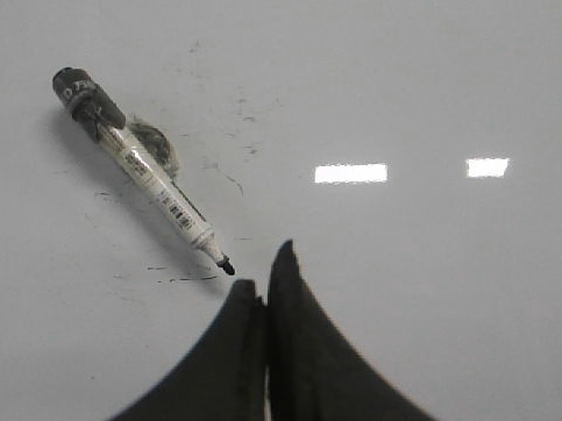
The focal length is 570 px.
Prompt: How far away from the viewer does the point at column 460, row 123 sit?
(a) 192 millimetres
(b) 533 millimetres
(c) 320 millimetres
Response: c

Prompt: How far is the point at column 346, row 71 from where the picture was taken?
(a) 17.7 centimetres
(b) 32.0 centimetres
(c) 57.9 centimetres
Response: b

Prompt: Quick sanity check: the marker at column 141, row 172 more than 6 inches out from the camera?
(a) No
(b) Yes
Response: b

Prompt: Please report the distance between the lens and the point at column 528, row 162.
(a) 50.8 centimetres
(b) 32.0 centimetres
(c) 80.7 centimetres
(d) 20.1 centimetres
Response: b

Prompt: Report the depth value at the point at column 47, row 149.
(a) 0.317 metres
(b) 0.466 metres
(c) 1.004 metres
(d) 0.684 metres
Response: a

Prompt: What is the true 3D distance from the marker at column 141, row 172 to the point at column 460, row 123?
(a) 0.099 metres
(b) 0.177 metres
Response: b

